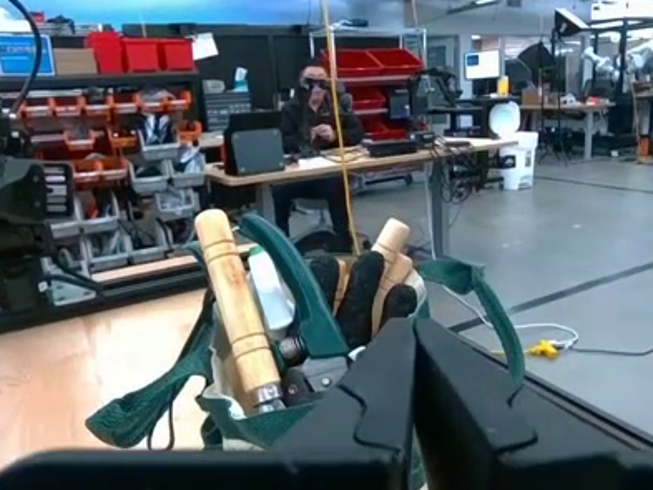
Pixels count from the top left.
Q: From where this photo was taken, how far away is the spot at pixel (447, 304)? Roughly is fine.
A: Approximately 283 cm.
